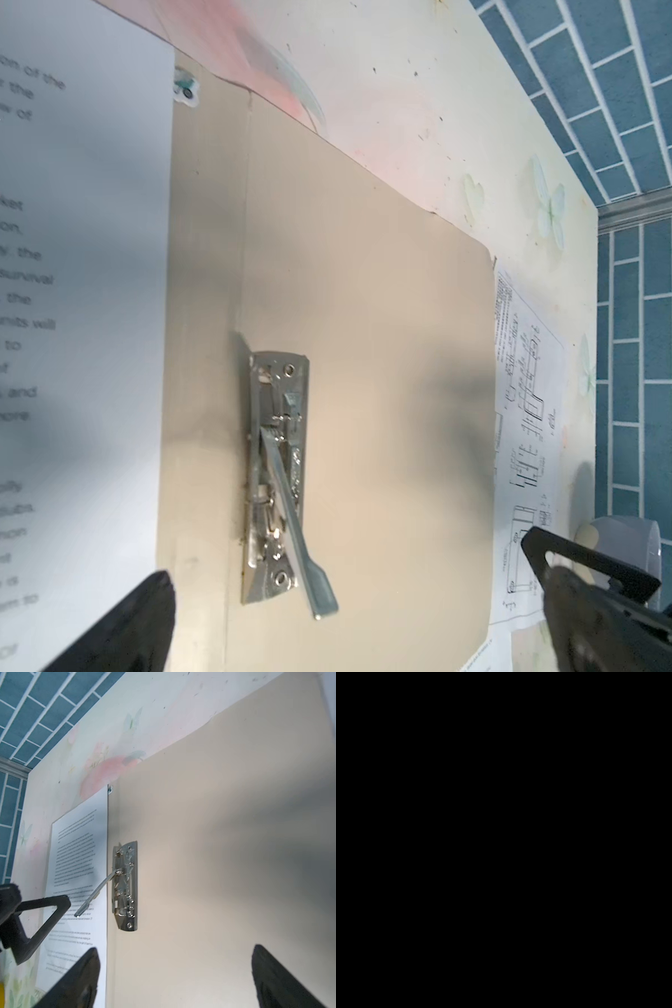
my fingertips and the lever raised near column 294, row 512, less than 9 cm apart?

Yes

